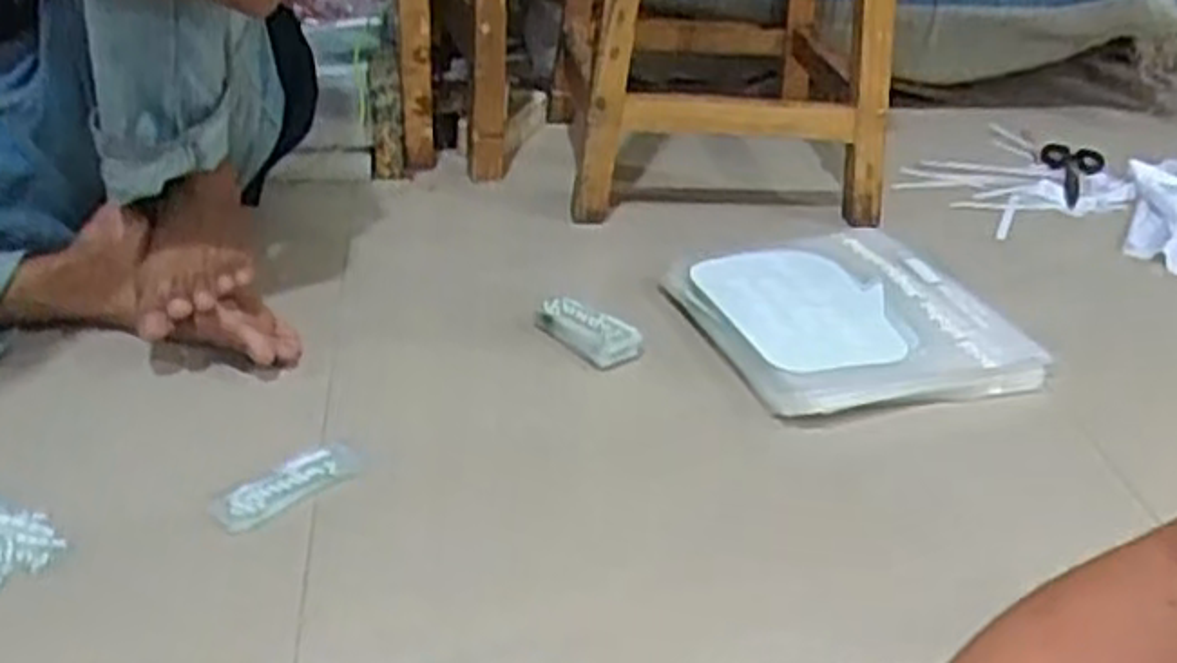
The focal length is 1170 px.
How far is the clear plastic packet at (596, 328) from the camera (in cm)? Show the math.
Endpoints: (539, 307), (636, 358)
Physical span ~ 9.4 cm
Span in the image = sqrt((636 - 539)**2 + (358 - 307)**2) = 110 px
Distance = focal length * physical span / span in the image = 1170 * 9.4 / 110 = 100.0 cm
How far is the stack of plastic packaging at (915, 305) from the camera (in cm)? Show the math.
Endpoints: (663, 280), (1051, 361)
Physical span ~ 35.7 cm
Span in the image = sqrt((1051 - 663)**2 + (361 - 280)**2) = 396 px
Distance = focal length * physical span / span in the image = 1170 * 35.7 / 396 = 105.5 cm
